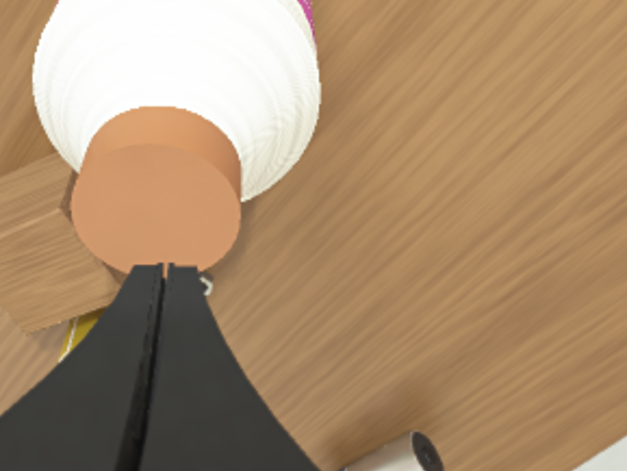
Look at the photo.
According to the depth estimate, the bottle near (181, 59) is 15.1 cm from the camera.
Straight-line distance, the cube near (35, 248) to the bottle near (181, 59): 14.0 cm.
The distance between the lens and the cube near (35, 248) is 26.7 cm.
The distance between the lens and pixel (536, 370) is 37.8 cm.
